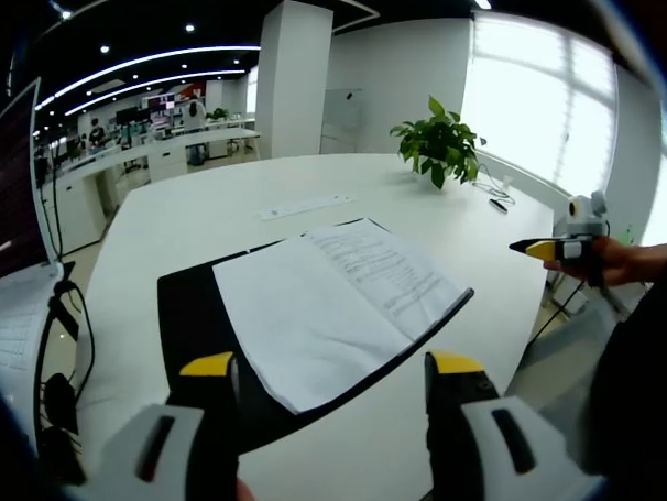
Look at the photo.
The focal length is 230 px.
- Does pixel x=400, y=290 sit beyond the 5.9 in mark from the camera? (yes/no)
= Yes.
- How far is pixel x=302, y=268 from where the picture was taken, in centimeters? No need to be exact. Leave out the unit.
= 39
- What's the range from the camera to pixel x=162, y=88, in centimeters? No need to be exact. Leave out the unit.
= 416
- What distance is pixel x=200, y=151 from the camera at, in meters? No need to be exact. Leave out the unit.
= 3.74
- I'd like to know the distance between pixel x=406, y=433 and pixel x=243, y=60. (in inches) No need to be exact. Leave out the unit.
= 302
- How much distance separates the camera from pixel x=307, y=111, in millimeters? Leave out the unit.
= 2621
